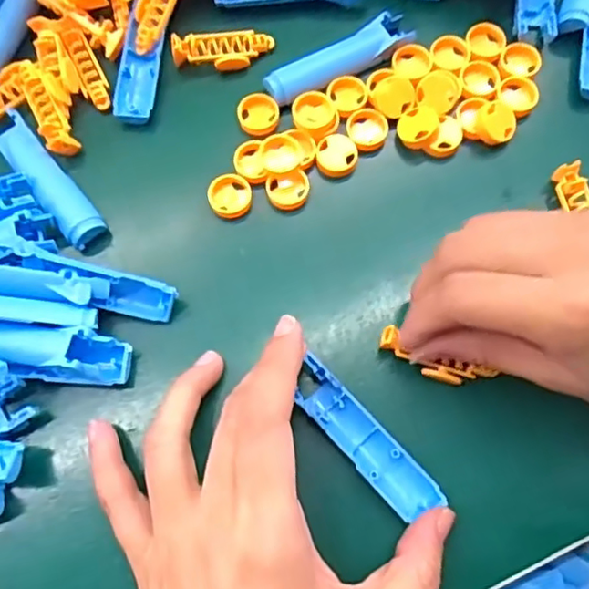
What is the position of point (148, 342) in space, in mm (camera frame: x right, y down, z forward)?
(-64, 21, 267)

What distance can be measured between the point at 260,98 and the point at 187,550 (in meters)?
0.20

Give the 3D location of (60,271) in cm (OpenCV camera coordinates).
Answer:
(-9.5, -0.9, 25.0)

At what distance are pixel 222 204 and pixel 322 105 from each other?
0.07 m

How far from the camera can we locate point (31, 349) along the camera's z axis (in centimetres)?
24.4

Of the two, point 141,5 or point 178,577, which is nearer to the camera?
point 178,577

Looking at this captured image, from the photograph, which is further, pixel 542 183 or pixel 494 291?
pixel 542 183

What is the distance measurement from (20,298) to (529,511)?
0.22 metres

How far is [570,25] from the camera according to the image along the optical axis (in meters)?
0.30

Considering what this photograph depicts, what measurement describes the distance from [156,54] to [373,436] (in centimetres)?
20.6

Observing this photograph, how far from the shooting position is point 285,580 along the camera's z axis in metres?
0.19

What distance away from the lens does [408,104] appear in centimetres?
28.8

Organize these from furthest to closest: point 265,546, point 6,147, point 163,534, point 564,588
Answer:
1. point 564,588
2. point 6,147
3. point 163,534
4. point 265,546

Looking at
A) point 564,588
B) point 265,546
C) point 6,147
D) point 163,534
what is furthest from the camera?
point 564,588

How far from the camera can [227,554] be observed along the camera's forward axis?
193 mm

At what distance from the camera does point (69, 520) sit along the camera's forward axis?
239 mm

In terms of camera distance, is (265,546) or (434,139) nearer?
(265,546)

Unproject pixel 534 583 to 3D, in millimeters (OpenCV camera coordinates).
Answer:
(124, 149, 318)

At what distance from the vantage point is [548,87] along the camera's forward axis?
0.987ft

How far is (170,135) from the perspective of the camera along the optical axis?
299 millimetres

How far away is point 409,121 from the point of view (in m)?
0.28

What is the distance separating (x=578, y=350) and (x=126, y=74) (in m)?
0.23
